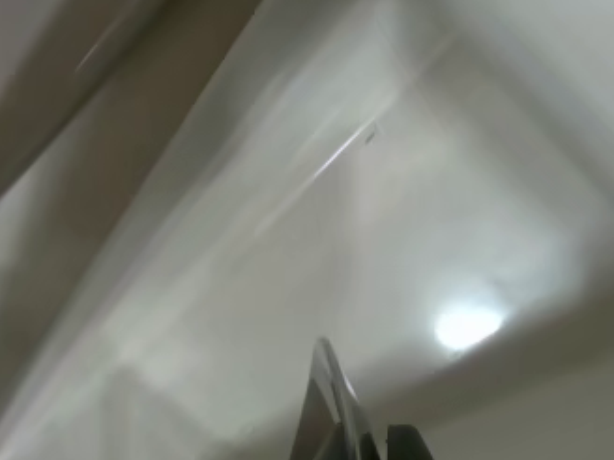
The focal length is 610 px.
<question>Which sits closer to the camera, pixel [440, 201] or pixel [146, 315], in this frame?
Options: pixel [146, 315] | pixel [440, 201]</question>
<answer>pixel [440, 201]</answer>
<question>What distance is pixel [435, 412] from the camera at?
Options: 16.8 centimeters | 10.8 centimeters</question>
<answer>16.8 centimeters</answer>
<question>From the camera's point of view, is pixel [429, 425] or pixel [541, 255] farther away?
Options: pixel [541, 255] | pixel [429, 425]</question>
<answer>pixel [429, 425]</answer>
